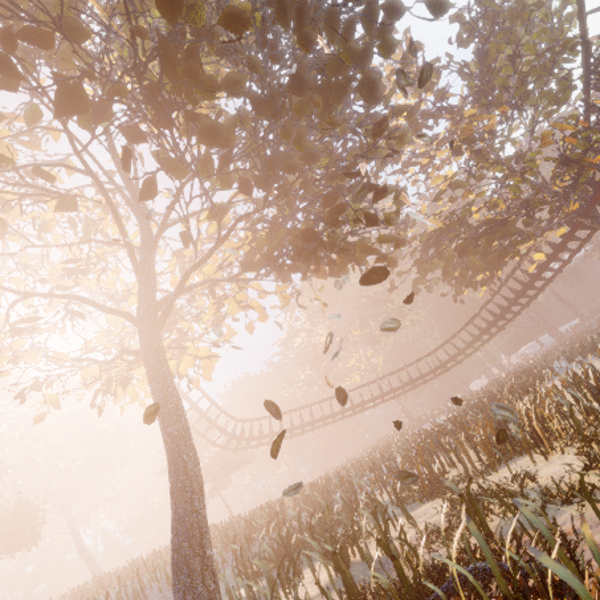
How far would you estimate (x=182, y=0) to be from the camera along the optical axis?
4775 mm

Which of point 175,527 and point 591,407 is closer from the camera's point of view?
point 175,527

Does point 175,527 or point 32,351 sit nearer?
point 175,527

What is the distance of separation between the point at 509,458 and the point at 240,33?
1107 cm

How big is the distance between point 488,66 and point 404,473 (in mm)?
22540

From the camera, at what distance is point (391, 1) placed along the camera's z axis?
5809 mm

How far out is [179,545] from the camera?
5179 millimetres

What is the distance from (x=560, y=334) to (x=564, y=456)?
229 ft

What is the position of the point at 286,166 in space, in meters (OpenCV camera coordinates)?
(-0.21, -2.01, 6.80)

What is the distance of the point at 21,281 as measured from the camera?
10141 mm

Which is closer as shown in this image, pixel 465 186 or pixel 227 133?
pixel 227 133

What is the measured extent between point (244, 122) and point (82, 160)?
2450mm

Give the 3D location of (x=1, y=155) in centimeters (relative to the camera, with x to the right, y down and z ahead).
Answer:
(-387, -183, 571)

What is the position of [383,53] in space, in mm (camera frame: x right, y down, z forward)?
(1163, -3401, 6376)

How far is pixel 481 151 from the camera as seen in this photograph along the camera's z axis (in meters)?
18.7

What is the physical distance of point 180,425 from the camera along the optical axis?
6.26 m

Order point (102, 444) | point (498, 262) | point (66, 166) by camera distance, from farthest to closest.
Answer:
point (102, 444) → point (498, 262) → point (66, 166)

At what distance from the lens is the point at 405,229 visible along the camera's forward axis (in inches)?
1024

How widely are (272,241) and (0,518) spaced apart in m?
31.4

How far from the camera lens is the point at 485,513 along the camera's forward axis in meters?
7.06

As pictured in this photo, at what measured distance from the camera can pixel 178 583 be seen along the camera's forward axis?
4982 mm

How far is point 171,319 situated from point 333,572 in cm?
738

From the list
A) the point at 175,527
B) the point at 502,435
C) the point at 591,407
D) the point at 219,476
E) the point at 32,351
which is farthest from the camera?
the point at 219,476
